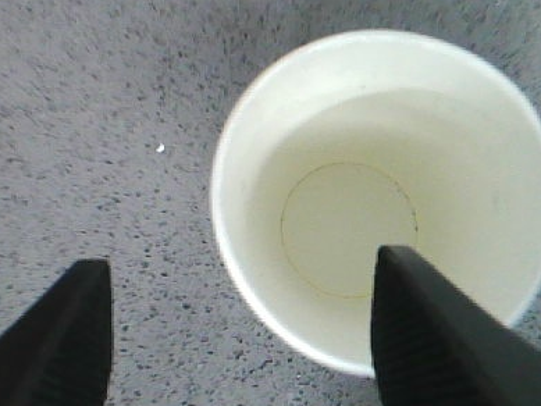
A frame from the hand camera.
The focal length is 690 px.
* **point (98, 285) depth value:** 0.11 m
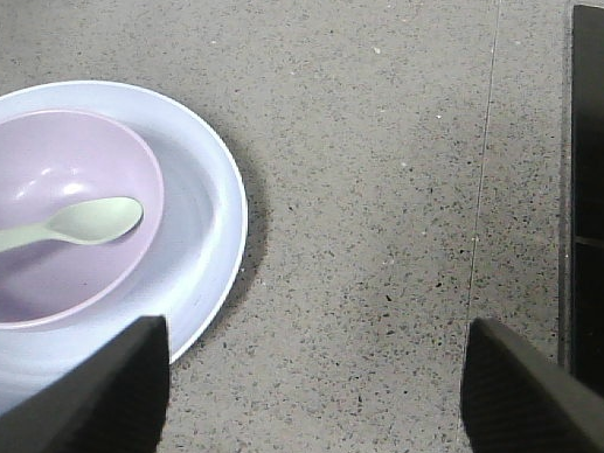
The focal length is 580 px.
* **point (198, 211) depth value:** 0.36 m
